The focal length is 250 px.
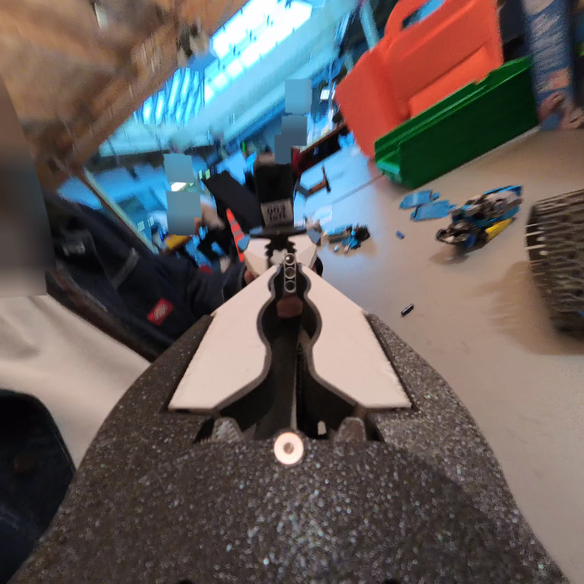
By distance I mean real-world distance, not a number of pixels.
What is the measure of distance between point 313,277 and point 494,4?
88.0 cm

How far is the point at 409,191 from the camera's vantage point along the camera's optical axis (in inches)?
21.06

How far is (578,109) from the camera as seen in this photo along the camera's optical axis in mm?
363

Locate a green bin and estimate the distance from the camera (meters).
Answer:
(455, 133), 0.465 meters

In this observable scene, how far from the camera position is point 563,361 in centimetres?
16.7

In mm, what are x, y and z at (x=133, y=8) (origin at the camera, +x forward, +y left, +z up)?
(3401, 2198, 3933)

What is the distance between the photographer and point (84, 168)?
190.09 inches

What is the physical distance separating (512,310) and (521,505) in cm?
14.6

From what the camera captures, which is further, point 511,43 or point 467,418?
point 511,43

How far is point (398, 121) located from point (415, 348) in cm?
67.9

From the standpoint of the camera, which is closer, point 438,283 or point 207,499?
point 207,499

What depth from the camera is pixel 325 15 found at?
4.73 m

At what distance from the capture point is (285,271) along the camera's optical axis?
142mm

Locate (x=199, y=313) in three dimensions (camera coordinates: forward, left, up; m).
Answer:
(0.465, 0.175, -0.040)

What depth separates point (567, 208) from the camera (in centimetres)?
16.1

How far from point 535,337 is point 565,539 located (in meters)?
0.12

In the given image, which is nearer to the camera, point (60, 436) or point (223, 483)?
point (223, 483)

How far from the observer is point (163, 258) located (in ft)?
1.63
